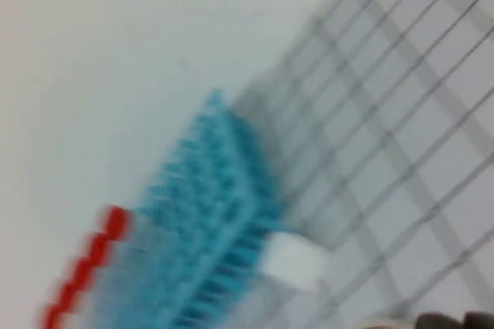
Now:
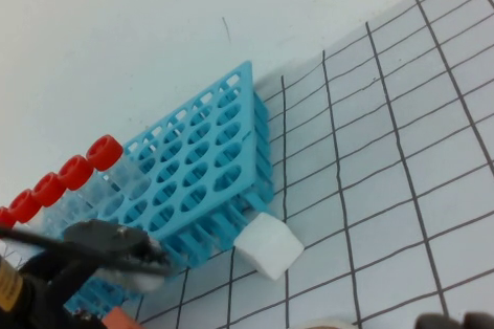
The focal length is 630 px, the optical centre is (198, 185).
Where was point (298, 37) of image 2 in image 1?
[256, 47]
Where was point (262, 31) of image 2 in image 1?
[220, 55]
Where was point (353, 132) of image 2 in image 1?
[338, 124]
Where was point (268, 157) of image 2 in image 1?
[266, 173]
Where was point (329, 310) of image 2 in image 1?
[372, 307]
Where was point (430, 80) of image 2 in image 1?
[391, 49]
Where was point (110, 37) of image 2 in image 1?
[83, 111]
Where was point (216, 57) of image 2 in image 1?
[186, 93]
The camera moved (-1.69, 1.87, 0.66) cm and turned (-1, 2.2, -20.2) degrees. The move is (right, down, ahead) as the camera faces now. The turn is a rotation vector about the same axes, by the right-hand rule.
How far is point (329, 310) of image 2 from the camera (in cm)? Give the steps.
Same point in image 1: (372, 307)
Lens distortion: small
Without the rotation = (372, 307) rotated by (1, -2.2, 20.2) degrees = (296, 343)
Shift in x = 296 - 329 = -33 px
Pixels from centre = 296 - 198 = 98 px
Depth = (focal length * move right - pixels from centre * move ahead) / shift = (630 * (-1.69) - 98 * 0.66) / (-33) = (-1064.7 - 64.68) / (-33) = -1129.38 / (-33) = 34.2 cm
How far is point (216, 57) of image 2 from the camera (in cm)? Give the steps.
Same point in image 1: (186, 93)
Lens distortion: small
Without the rotation = (186, 93) rotated by (1, -2.2, 20.2) degrees = (197, 79)
Shift in y = 79 - 57 = 22 px
Pixels from centre = 79 - 185 = -106 px
Depth = (focal length * move down - pixels from centre * move ahead) / shift = (630 * 1.87 - (-106) * 0.66) / 22 = (1178.1 - (-69.96)) / 22 = 1248.06 / 22 = 56.7 cm
